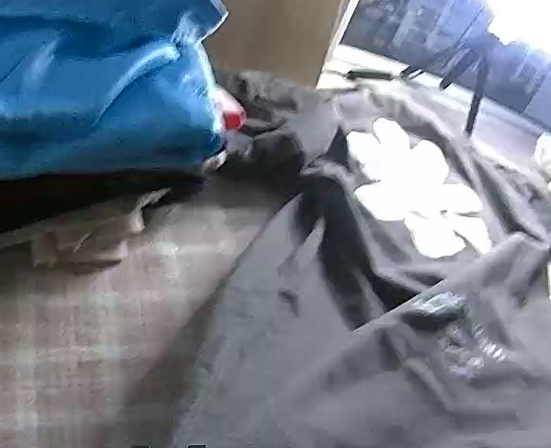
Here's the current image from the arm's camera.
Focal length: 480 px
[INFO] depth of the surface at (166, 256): 35 cm
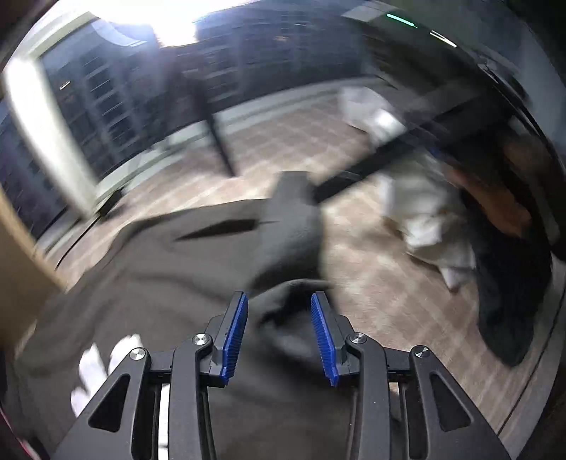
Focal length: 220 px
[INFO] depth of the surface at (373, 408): 4 cm
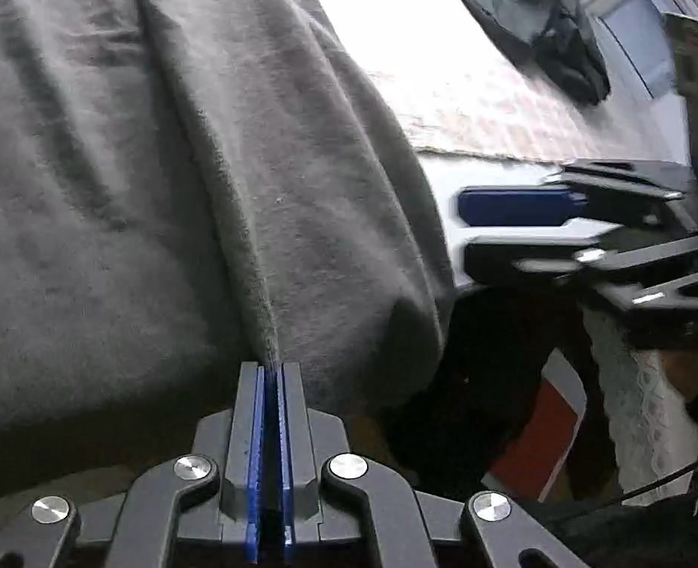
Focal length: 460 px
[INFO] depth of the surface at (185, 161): 14 cm
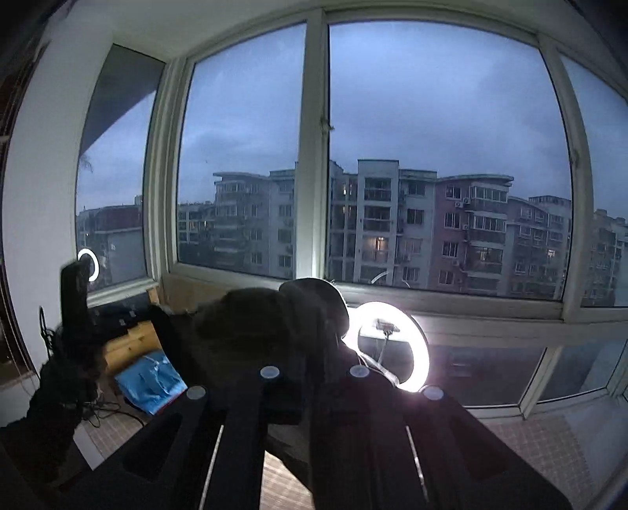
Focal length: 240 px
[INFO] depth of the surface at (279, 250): 75 cm
